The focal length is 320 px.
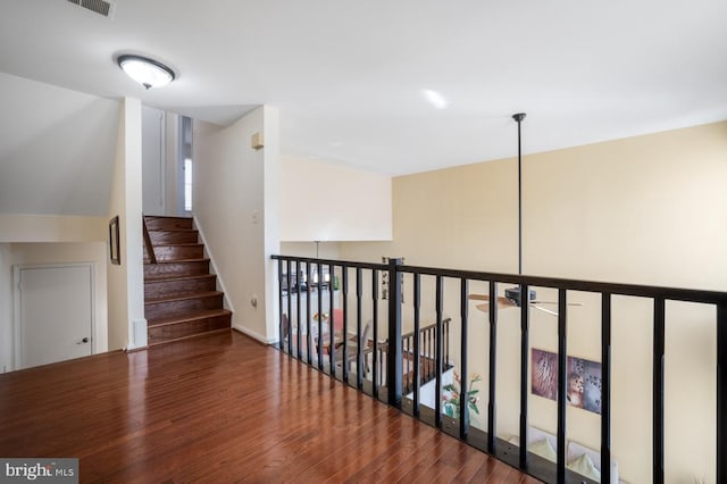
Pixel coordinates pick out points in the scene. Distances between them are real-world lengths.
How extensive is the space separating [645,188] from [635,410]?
262 cm

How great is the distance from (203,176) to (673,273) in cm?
574

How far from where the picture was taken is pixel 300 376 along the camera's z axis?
241cm

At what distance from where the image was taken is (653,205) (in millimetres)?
3697

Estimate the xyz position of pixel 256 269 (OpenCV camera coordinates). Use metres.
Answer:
(-1.07, 0.28, 3.17)

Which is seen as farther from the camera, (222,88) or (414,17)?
(222,88)

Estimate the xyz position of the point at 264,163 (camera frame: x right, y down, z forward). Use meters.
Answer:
(-0.94, -0.75, 3.03)

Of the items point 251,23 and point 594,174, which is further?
point 594,174

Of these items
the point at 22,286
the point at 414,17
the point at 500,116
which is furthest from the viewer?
the point at 22,286

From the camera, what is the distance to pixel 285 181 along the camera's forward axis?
4.78 meters

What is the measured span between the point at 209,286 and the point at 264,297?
4.18ft

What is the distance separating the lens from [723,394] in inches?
41.1

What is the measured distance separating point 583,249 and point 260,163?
4.10m

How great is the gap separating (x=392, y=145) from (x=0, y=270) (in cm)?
492

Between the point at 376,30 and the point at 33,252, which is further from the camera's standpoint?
the point at 33,252

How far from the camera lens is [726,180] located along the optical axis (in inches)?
129

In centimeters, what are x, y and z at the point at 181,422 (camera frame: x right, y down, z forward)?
(-103, 102, 181)

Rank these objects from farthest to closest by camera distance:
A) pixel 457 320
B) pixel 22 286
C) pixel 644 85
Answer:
pixel 457 320 → pixel 22 286 → pixel 644 85

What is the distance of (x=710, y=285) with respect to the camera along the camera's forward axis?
10.9 ft

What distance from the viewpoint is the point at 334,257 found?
23.6 feet

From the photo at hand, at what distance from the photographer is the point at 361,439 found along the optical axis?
1.67 metres

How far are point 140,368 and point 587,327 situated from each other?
16.0 ft

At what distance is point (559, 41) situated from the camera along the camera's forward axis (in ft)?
6.44
